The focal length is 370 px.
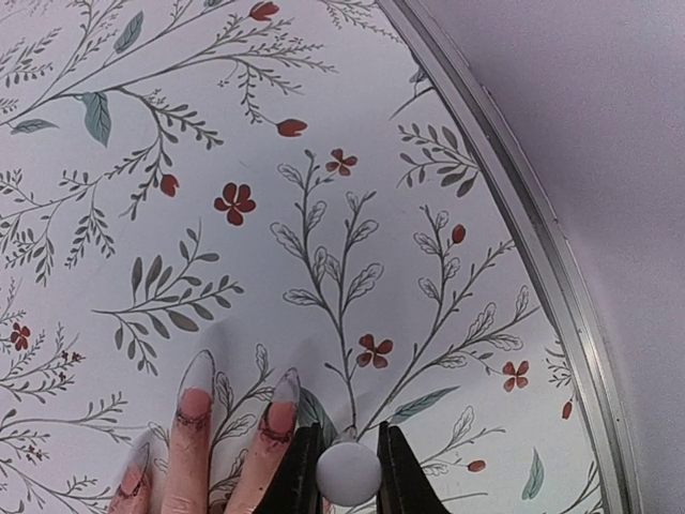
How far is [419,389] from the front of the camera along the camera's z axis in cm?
13.3

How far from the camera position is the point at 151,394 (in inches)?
4.95

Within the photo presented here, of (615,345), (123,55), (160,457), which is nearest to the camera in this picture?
(160,457)

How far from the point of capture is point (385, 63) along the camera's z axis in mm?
155

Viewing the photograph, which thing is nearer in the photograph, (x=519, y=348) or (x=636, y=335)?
(x=519, y=348)

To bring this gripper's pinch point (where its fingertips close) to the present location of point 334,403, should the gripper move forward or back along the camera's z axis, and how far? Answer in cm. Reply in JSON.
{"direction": "forward", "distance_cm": 3.7}

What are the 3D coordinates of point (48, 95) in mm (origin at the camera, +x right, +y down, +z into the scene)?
(-164, -88, 142)

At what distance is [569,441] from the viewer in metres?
0.13

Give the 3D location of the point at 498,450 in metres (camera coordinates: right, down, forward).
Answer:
(0.066, 0.083, 0.131)

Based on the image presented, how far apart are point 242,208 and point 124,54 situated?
11.6cm

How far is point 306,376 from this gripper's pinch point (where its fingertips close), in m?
0.04

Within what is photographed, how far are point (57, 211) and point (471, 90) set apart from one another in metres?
0.25

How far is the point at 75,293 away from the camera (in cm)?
12.9

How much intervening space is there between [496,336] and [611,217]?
3.90 inches

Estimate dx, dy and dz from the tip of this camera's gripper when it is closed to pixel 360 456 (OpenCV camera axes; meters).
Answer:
(0.002, -0.008, -0.021)

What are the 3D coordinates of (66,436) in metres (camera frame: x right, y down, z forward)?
(-0.126, 0.083, 0.118)

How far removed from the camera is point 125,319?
0.13 metres

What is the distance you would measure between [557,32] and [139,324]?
232mm

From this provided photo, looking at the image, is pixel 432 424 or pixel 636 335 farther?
pixel 636 335

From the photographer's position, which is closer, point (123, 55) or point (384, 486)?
point (384, 486)

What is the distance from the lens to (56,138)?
13.9 cm

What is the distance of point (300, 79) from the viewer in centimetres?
15.0

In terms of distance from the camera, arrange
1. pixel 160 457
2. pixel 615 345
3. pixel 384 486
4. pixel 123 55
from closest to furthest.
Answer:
pixel 384 486, pixel 160 457, pixel 123 55, pixel 615 345

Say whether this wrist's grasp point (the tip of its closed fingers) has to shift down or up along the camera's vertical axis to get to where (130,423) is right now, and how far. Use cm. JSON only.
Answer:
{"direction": "down", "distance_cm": 1.8}

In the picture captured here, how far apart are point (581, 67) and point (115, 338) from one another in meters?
0.24

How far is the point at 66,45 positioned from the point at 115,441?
217 mm

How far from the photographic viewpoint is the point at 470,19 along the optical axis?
0.18 metres
